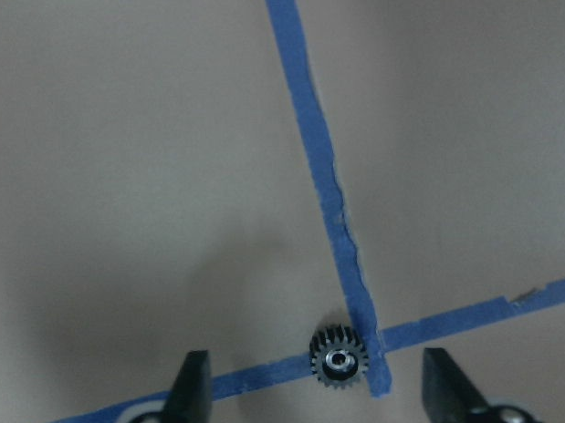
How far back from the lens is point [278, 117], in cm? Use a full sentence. Point [278, 117] is at a depth of 15.3 cm.
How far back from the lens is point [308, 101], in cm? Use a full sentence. Point [308, 101] is at a depth of 15.2 cm.
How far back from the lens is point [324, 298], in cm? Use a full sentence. Point [324, 298] is at a depth of 16.5 cm.
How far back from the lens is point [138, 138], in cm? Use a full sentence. Point [138, 138] is at a depth of 15.3 cm.
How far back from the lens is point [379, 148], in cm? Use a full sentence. Point [379, 148] is at a depth of 15.5 cm.
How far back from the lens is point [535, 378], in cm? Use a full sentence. Point [535, 378] is at a depth of 17.2 cm.
